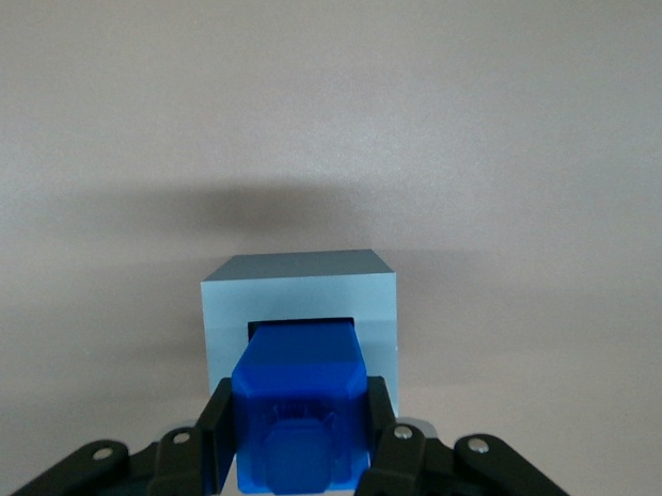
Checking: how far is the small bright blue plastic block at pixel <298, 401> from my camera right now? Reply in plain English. The depth of the small bright blue plastic block at pixel <298, 401> is 0.135 metres.
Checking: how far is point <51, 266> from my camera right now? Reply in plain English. The depth of point <51, 266> is 0.262 metres.
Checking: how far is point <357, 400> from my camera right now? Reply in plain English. The depth of point <357, 400> is 0.137 metres.
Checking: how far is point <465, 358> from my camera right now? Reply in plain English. The depth of point <465, 358> is 0.282 metres.
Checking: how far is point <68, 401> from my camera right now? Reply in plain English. The depth of point <68, 401> is 0.275 metres.
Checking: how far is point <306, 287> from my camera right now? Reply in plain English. The depth of point <306, 287> is 0.191 metres.
